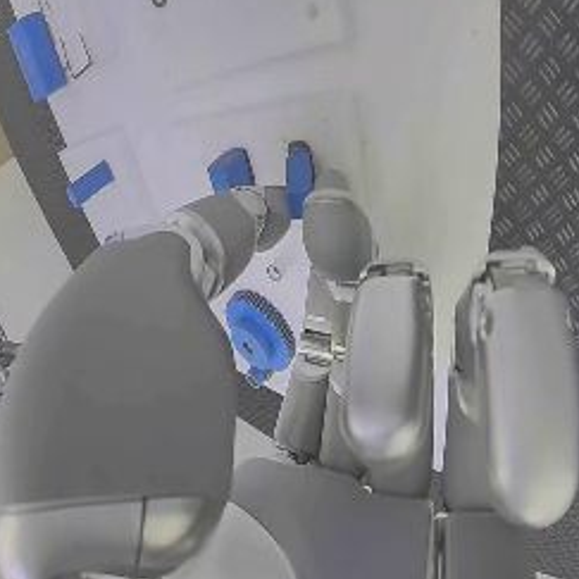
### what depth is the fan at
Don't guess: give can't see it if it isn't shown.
can't see it

### how far apart the blue gear seen at (258, 337) and point (420, 51)
Don't guess: give can't see it if it isn't shown.
17.8 cm

